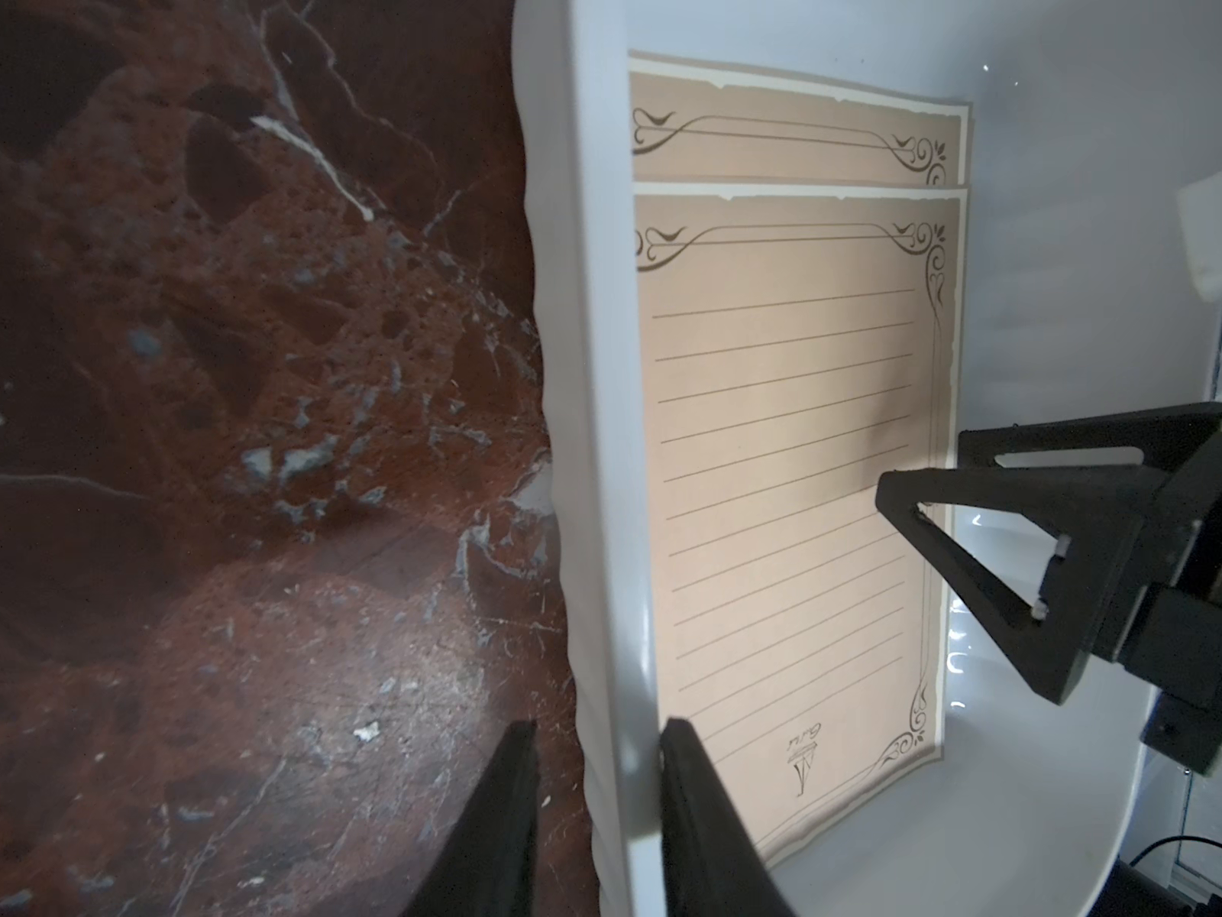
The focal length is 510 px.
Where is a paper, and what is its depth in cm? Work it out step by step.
Position in the image: (798, 288)
Edges: (786, 852), (800, 186)
Span in pixels = √((800 - 786)² + (852 - 186)²) = 666 px
True span ≈ 24.7 cm
Depth = focal length × true span / span in pixels = 510 × 24.7 / 666 = 18.9 cm
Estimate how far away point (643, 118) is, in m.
0.141
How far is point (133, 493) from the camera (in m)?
0.107
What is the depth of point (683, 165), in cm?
14.8
